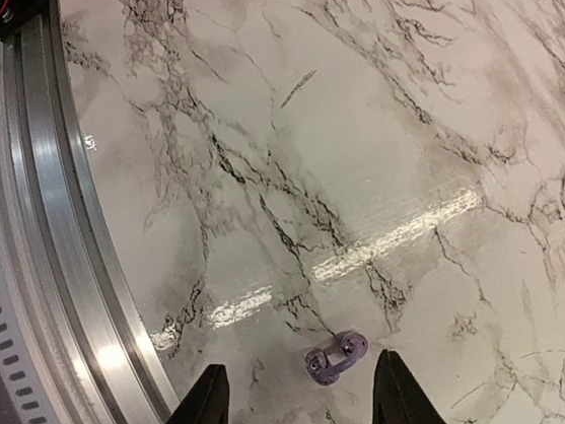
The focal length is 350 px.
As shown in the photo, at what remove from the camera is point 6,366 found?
16.2 cm

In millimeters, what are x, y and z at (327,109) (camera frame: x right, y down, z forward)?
(23, -52, 172)

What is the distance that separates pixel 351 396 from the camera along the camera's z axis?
153 mm

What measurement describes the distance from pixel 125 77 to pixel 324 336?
0.178 meters

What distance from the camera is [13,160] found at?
0.177 meters

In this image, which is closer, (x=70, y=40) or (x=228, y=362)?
(x=228, y=362)

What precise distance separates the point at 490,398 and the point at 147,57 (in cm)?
27.3

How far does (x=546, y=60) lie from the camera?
17.3 cm

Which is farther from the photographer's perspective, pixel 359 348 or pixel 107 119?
pixel 107 119

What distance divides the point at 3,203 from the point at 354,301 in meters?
0.217

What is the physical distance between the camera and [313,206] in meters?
0.166

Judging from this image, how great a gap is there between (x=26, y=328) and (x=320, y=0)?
0.265 meters

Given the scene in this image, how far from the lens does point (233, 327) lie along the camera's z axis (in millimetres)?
159

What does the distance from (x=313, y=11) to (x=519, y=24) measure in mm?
145

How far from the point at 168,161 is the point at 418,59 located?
0.486ft

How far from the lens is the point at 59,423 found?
0.511 ft

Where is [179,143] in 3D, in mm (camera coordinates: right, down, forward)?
(-53, -35, 172)

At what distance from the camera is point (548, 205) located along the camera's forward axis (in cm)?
16.1

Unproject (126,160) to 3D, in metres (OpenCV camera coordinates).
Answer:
(-0.083, -0.027, 0.172)

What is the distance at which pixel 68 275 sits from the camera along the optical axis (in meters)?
0.167
